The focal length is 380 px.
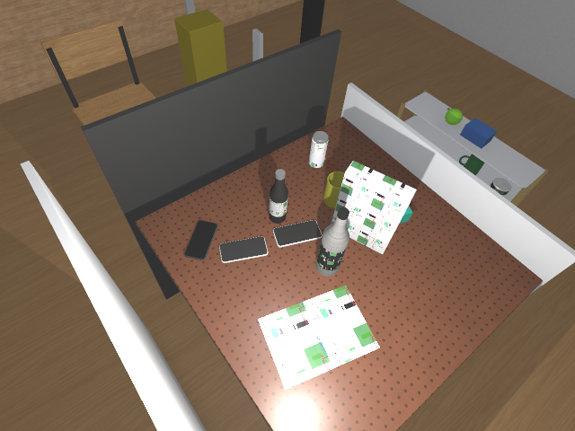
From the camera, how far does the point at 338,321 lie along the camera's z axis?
3.735 ft

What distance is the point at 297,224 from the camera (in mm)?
1325

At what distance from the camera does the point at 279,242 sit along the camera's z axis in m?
1.276

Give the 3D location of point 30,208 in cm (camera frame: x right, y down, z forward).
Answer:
(-157.2, -4.1, 233.4)

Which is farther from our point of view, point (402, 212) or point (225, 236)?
point (225, 236)

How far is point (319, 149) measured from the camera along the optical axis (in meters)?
1.406

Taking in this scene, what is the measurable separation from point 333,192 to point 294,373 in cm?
59.7

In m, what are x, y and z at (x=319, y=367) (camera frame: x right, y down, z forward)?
(0.088, 0.422, 1.059)

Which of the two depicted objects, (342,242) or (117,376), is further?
(117,376)

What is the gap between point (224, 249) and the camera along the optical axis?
1250mm

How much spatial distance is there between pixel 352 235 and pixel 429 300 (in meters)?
0.316

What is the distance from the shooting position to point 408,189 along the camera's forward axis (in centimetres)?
107.1

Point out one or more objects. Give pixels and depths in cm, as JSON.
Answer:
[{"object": "bottle", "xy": [333, 244], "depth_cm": 107.1}, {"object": "phone", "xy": [296, 233], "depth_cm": 130.1}, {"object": "jar", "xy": [318, 149], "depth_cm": 140.7}]

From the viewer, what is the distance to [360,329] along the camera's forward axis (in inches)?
44.42

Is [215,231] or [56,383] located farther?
[56,383]

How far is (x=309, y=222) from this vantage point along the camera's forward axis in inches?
52.46

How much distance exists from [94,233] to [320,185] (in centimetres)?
151.9

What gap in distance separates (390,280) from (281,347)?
0.411 meters
